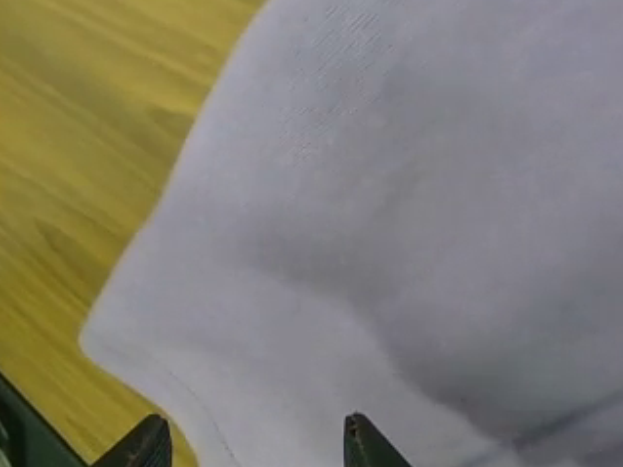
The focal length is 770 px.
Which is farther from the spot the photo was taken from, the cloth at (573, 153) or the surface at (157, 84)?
As for the cloth at (573, 153) and the surface at (157, 84), the farther away is the surface at (157, 84).

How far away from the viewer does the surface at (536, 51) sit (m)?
The surface at (536, 51) appears at a camera distance of 0.126 meters.

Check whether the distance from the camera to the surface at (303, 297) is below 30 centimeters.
Yes

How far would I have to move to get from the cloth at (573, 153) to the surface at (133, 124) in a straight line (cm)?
The real-world distance between the cloth at (573, 153) and the surface at (133, 124) is approximately 12.6 centimeters.

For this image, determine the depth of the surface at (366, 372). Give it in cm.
The distance from the camera to the surface at (366, 372) is 17.8 centimeters.

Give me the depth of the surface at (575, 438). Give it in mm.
The surface at (575, 438) appears at a camera distance of 143 millimeters.

